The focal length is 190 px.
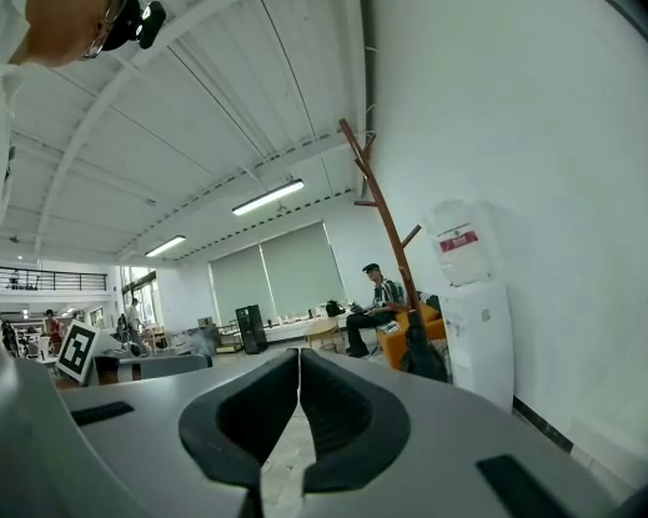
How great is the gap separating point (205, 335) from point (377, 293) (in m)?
4.01

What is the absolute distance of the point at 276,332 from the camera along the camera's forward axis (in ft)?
12.98

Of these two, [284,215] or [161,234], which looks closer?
[161,234]

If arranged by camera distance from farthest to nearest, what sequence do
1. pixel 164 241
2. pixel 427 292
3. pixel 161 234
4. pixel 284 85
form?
pixel 164 241 → pixel 161 234 → pixel 427 292 → pixel 284 85

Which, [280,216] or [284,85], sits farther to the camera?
[280,216]

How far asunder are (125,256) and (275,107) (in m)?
4.20

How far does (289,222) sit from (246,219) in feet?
3.17

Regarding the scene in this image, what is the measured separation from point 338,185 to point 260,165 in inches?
72.95

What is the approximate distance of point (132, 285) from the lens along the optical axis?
3.59 metres

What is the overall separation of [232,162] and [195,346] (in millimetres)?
4310

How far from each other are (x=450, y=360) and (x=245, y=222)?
13.772ft

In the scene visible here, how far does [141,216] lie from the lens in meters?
2.27

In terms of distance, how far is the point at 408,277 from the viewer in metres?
0.61

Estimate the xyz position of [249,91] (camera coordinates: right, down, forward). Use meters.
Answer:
(-0.655, -1.580, 1.313)

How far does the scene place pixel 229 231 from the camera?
13.559 feet

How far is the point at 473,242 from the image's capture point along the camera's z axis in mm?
868

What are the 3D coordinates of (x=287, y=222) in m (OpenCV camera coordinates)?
(-0.822, -0.835, 4.199)

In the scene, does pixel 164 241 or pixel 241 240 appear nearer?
pixel 164 241

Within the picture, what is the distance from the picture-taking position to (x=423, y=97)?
0.96 m

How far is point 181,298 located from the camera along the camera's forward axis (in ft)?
13.45

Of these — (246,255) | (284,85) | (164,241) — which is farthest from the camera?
(246,255)

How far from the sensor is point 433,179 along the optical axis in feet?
4.31

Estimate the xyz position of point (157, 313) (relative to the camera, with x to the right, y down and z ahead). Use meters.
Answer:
(-4.317, 1.503, 3.735)
